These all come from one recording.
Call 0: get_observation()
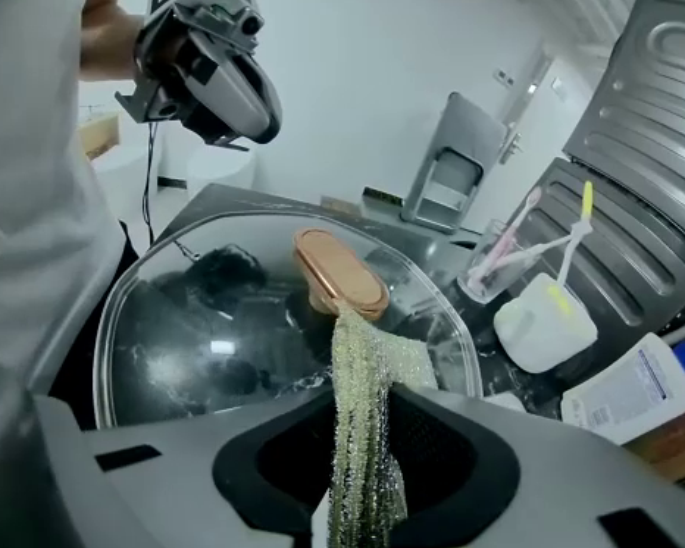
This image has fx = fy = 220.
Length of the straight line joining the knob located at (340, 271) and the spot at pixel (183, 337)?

~0.117m

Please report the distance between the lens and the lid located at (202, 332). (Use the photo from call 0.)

~0.143m

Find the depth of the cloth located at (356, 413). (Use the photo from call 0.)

~0.081m

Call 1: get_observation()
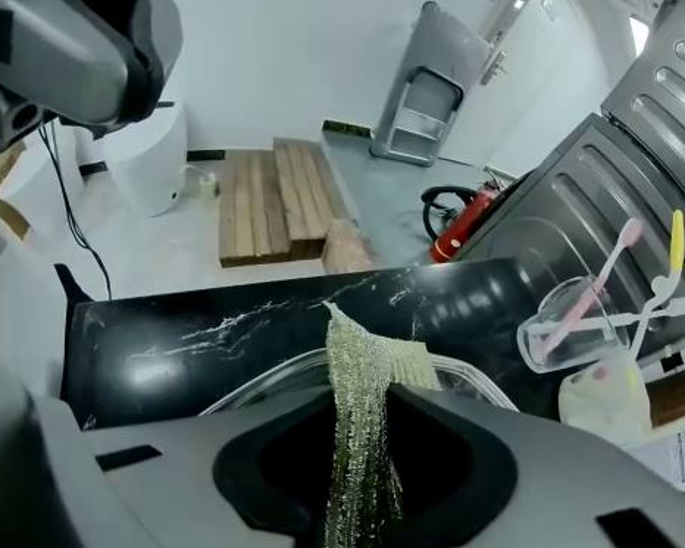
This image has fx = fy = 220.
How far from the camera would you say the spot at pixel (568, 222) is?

~0.350m

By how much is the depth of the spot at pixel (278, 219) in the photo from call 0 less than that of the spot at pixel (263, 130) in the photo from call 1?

1.151m

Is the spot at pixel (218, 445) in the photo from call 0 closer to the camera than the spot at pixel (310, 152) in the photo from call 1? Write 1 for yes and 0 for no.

1

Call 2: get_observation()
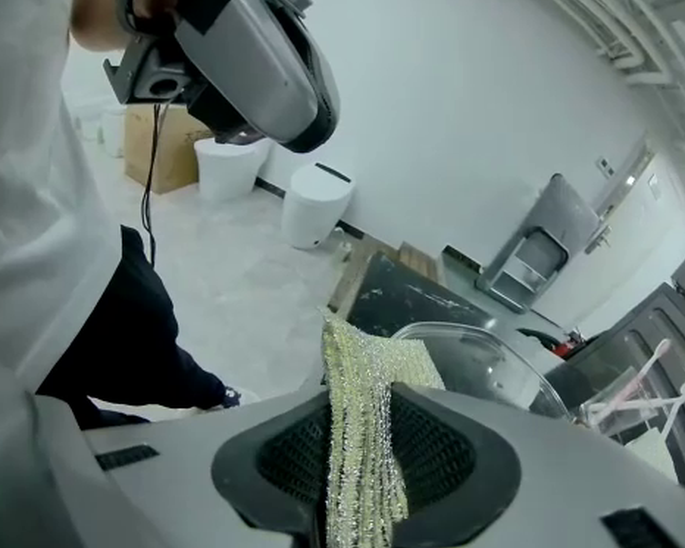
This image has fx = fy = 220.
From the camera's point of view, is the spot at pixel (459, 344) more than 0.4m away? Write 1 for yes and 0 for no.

0

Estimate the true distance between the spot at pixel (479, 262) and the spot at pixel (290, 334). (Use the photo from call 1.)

~0.238m

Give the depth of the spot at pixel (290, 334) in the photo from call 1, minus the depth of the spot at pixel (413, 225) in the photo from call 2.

-1.663m

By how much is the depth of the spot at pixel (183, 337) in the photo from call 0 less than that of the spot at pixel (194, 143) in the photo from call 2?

1.319m

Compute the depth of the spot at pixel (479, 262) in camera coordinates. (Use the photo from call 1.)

~0.248m

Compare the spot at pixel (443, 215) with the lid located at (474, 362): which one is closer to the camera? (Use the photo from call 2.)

the lid located at (474, 362)

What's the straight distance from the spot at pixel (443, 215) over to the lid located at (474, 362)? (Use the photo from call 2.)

~1.752m

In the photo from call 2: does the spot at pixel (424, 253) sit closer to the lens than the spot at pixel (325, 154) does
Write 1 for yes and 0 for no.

0

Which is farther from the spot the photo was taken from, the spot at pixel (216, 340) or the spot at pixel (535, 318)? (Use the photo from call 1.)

the spot at pixel (535, 318)

